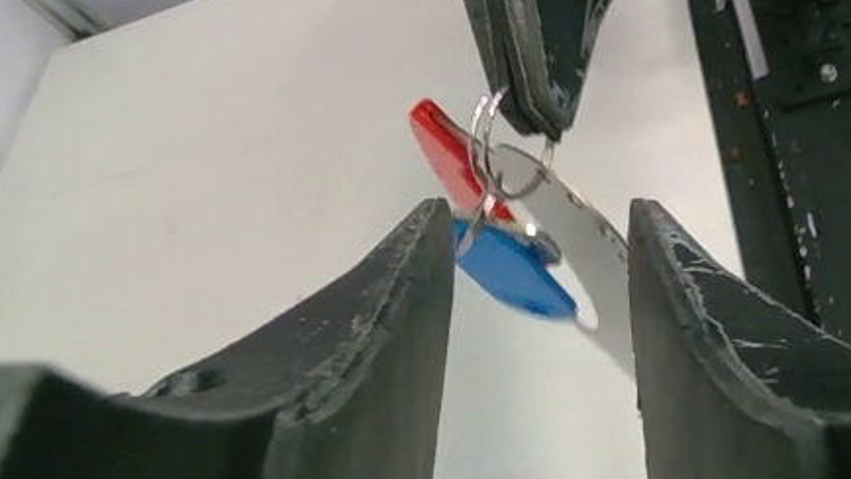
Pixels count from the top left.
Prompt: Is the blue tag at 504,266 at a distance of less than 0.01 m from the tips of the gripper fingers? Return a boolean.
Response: false

